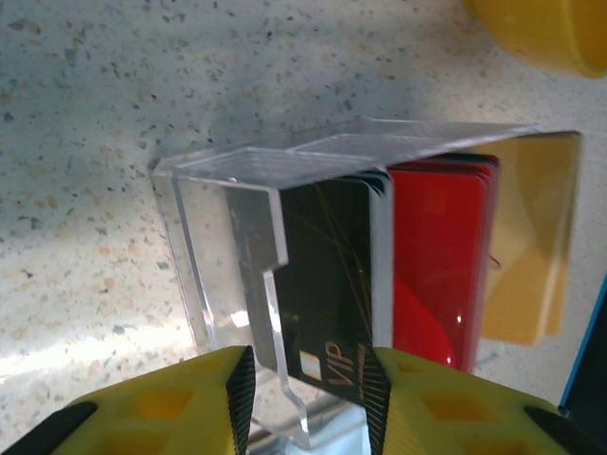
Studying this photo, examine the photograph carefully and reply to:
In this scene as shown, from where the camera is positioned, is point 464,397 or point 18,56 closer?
point 464,397

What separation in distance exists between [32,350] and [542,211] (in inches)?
6.84

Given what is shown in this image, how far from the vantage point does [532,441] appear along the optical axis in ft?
0.174

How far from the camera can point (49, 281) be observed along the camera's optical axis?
0.366 feet

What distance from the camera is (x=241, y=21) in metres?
0.123

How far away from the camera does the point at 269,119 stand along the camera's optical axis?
13.9 centimetres

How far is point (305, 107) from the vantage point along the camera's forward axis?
14.7 cm

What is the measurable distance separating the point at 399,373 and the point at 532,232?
0.303 ft

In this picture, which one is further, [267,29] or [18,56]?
[267,29]

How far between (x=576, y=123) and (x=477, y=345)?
255 millimetres

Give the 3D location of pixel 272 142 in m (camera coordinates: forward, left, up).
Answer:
(0.142, 0.012, 0.032)

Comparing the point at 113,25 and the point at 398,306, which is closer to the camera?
the point at 113,25

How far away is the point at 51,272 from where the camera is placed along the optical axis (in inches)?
4.38

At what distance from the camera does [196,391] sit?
0.068 metres

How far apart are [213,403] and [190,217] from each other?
0.080 m

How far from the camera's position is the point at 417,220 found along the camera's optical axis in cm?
12.4

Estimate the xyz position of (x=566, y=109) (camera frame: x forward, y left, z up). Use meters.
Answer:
(0.281, -0.199, 0.090)

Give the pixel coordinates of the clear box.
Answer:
[213,257]
